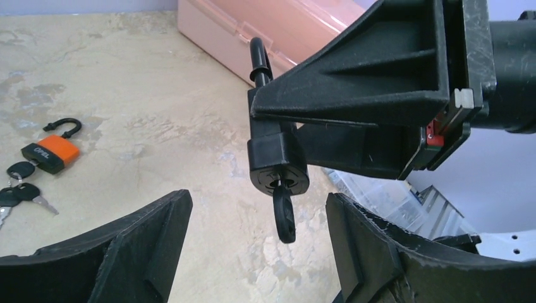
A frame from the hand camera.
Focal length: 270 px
Q: Would the fingertips undershoot the level of the padlock were the gripper moved 10 cm forward along its axis?
A) No B) Yes
A: B
Q: Can you say whether moving the gripper left would take it away from the key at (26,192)?
A) No B) Yes
A: A
Q: If the key at (26,192) marks the destination, how far should the padlock at (52,151) travel left/right, up/down and forward/back as the camera sees it?
A) 1 cm left, 5 cm up, 2 cm back B) 1 cm left, 5 cm down, 2 cm back
A: B
